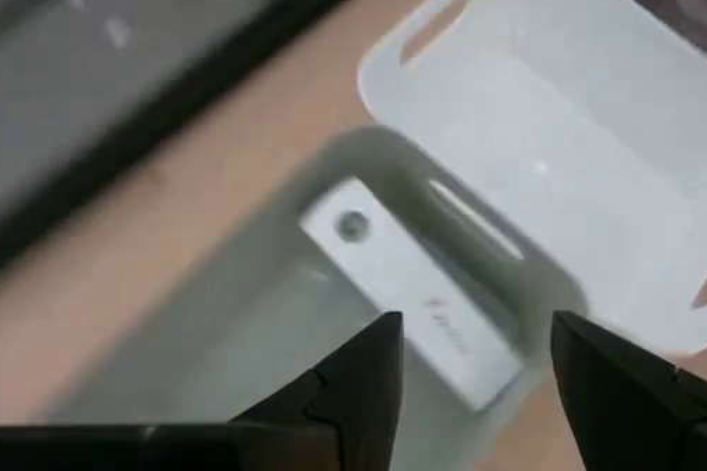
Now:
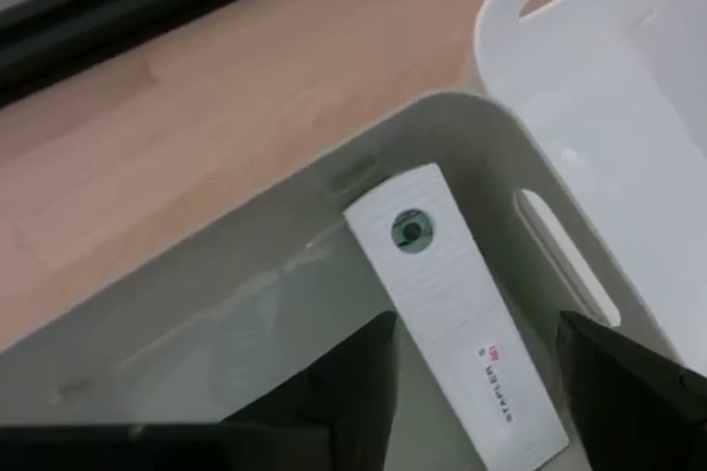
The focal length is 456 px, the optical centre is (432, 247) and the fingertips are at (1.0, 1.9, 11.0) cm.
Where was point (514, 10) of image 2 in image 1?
[393, 61]
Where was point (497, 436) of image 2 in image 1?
[459, 367]
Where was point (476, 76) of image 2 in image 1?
[367, 113]
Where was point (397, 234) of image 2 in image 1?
[342, 232]
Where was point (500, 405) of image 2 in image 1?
[453, 343]
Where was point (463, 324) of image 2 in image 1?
[407, 285]
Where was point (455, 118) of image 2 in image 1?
[361, 144]
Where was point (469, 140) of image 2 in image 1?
[380, 156]
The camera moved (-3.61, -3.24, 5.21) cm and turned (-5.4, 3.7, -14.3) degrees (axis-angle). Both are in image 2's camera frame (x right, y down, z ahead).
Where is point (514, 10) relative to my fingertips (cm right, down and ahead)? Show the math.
Same point in image 1: (393, 61)
Lens distortion: small
Corrected for the turn = (393, 61) rotated by (5.4, -3.7, 14.3) degrees = (416, 0)
Parallax in x = 416 - 514 = -98 px
Pixels from centre = 416 - 432 = -16 px
Depth = (focal length * move right - pixels from centre * move ahead) / parallax = (456 * (-3.61) - (-16) * 5.21) / (-98) = (-1646.16 - (-83.36)) / (-98) = -1562.8 / (-98) = 15.9 cm
Right of the camera = (x - centre x) * depth / focal length = (514 - 432) * 15.9 / 456 = 2.9 cm
Down from the camera = (y - centre y) * depth / focal length = (10 - 247) * 15.9 / 456 = -8.3 cm
From the fingertips = (right, down, depth) - fingertips = (2.9, -8.3, 15.9) - (1.0, 1.9, 11.0) = (1.9, -10.2, 4.9) cm
If I closed now, would that point be between the fingertips? no
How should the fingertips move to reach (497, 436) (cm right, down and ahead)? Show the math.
Same point in image 1: (459, 367)
Lens distortion: small
Corrected for the turn = (459, 367) rotated by (5.4, -3.7, 14.3) degrees = (405, 322)
Parallax in y = 322 - 436 = -114 px
Pixels from centre = 322 - 247 = 75 px
Depth = (focal length * move down - pixels from centre * move ahead) / parallax = (456 * (-3.24) - 75 * 5.21) / (-114) = (-1477.44 - 390.75) / (-114) = -1868.19 / (-114) = 16.4 cm
Right of the camera = (x - centre x) * depth / focal length = (497 - 432) * 16.4 / 456 = 2.3 cm
Down from the camera = (y - centre y) * depth / focal length = (436 - 247) * 16.4 / 456 = 6.8 cm
From the fingertips = (right, down, depth) - fingertips = (2.3, 6.8, 16.4) - (1.0, 1.9, 11.0) = (1.3, 4.9, 5.4) cm
If I closed now, would that point be between the fingertips? no
